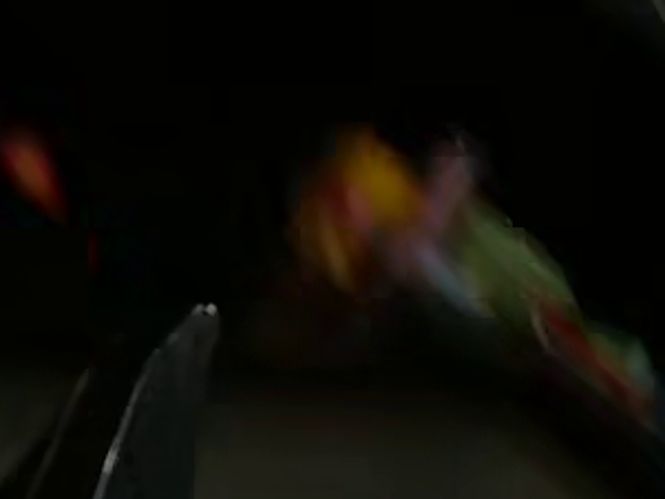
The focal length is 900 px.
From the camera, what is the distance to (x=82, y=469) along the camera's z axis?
0.259 feet

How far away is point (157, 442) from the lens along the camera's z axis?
0.091 metres

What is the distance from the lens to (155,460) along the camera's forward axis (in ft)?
0.296

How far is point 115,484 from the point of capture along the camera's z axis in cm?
7.9

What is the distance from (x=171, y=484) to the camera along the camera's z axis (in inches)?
3.75
